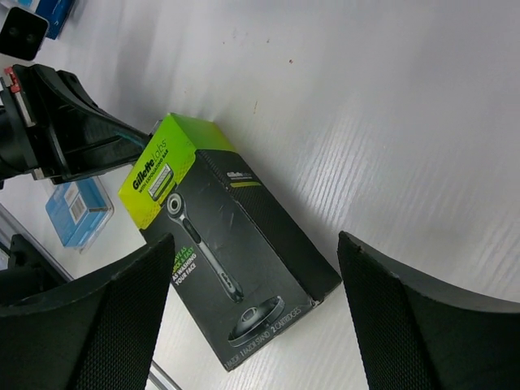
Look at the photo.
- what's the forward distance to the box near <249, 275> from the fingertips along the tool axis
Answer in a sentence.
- Only counting the approach direction, the box near <249, 275> is forward of the fingertip plane by 1.8 centimetres.
